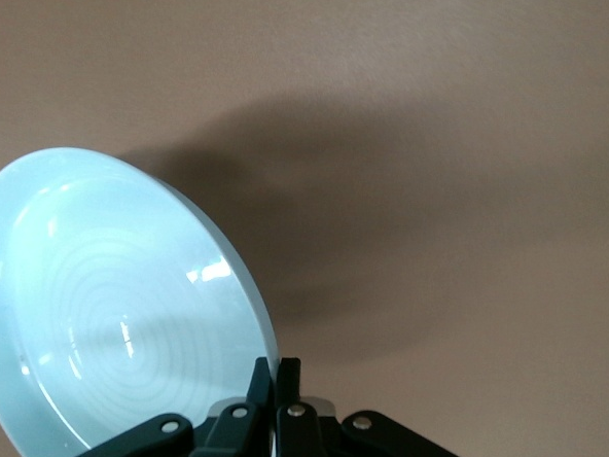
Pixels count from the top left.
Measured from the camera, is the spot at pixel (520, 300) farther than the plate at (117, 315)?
Yes
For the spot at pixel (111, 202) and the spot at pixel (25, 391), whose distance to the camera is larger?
The spot at pixel (25, 391)
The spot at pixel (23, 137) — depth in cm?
25.7 cm
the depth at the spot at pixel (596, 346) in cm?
26.3 cm
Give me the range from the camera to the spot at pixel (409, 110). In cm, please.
23.1 cm
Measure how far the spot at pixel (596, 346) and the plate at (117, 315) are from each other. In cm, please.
29.5 cm
